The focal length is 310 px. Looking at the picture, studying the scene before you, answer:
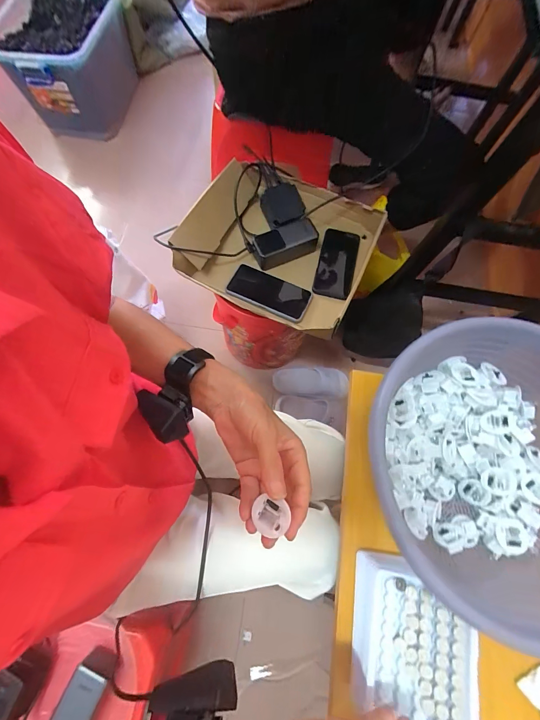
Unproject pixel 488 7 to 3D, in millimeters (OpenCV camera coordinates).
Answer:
(1071, -1726, 1520)

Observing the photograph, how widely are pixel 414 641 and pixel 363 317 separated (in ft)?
2.03

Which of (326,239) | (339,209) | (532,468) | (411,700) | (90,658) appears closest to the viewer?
(411,700)

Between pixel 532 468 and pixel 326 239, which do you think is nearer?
pixel 532 468

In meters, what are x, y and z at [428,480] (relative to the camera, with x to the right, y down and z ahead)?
(0.185, 0.141, 0.362)

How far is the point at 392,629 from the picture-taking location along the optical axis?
286 mm

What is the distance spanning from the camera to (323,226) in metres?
0.68

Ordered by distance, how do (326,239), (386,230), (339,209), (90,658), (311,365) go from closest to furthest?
1. (90,658)
2. (339,209)
3. (386,230)
4. (311,365)
5. (326,239)

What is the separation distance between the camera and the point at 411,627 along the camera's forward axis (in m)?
0.28

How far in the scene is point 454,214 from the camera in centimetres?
53.2

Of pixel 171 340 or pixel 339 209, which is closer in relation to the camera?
pixel 171 340

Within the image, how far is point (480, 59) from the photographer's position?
5.979 ft

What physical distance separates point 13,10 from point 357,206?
51.96 inches

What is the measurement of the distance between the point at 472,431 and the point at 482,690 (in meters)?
0.27

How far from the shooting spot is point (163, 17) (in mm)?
1053

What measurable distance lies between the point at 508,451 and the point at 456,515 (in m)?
0.10

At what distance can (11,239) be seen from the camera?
0.595ft

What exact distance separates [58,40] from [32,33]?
0.09 m

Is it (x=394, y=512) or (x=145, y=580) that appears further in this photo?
(x=145, y=580)

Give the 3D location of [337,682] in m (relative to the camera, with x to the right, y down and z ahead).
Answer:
(0.071, 0.341, 0.328)

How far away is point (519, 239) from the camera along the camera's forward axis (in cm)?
52.2

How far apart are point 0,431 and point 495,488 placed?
1.477ft

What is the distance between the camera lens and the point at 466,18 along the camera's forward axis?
1552 mm
